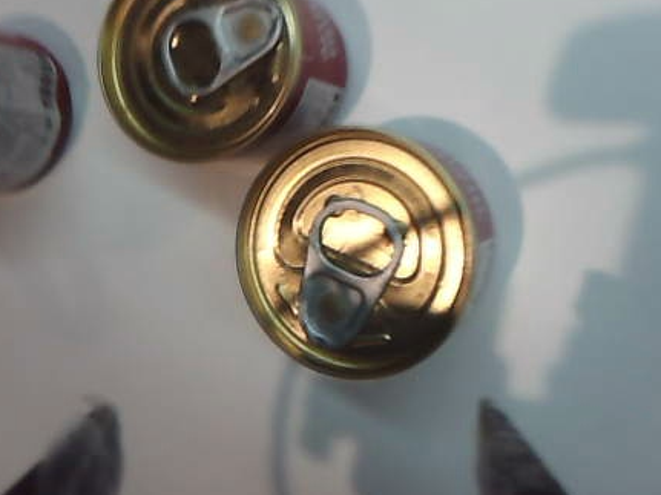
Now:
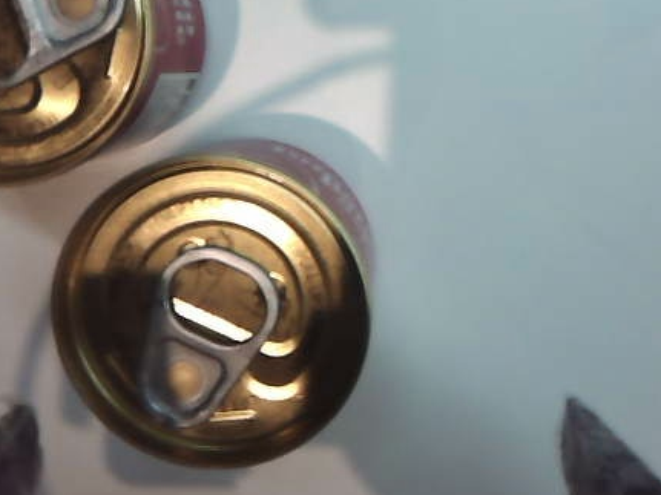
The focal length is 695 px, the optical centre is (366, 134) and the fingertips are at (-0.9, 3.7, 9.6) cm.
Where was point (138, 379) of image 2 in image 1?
[300, 307]
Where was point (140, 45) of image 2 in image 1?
[291, 55]
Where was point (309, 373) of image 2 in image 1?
[426, 303]
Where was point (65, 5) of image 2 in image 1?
[243, 32]
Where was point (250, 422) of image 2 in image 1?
[383, 344]
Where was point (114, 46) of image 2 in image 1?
[275, 59]
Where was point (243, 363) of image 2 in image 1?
[377, 293]
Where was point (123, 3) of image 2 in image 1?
[280, 27]
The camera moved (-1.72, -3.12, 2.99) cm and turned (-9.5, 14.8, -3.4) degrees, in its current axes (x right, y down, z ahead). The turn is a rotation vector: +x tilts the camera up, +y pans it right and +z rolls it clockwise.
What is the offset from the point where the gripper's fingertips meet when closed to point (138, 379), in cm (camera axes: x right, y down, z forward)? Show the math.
Match in image 1: (300, 307)
Lens distortion: small
Corrected for the turn = (300, 307) rotated by (9.5, -14.8, 3.4) degrees = (107, 185)
Parallax in y = 185 - 379 = -194 px
Pixels from centre = 185 - 134 = 51 px
Depth = (focal length * move down - pixels from centre * move ahead) / parallax = (695 * (-3.12) - 51 * 2.99) / (-194) = (-2168.4 - 152.49) / (-194) = -2320.89 / (-194) = 12.0 cm
Right of the camera = (x - centre x) * depth / focal length = (138 - 366) * 12.0 / 695 = -3.9 cm
Down from the camera = (y - centre y) * depth / focal length = (379 - 134) * 12.0 / 695 = 4.2 cm
From the fingertips = (right, down, depth) - fingertips = (-3.9, 4.2, 12.0) - (-0.9, 3.7, 9.6) = (-3.0, 0.5, 2.4) cm
Between the fingers? no
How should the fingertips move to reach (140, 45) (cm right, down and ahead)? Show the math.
Match in image 1: (291, 55)
Lens distortion: small
Corrected for the turn = (291, 55) rotated by (9.5, -14.8, 3.4) degrees = (102, -85)
Parallax in y = -85 - 45 = -130 px
Pixels from centre = -85 - 134 = -219 px
Depth = (focal length * move down - pixels from centre * move ahead) / parallax = (695 * (-3.12) - (-219) * 2.99) / (-130) = (-2168.4 - (-654.81)) / (-130) = -1513.59 / (-130) = 11.6 cm
Right of the camera = (x - centre x) * depth / focal length = (140 - 366) * 11.6 / 695 = -3.8 cm
Down from the camera = (y - centre y) * depth / focal length = (45 - 134) * 11.6 / 695 = -1.5 cm
From the fingertips = (right, down, depth) - fingertips = (-3.8, -1.5, 11.6) - (-0.9, 3.7, 9.6) = (-2.9, -5.2, 2.0) cm
Between the fingers? no
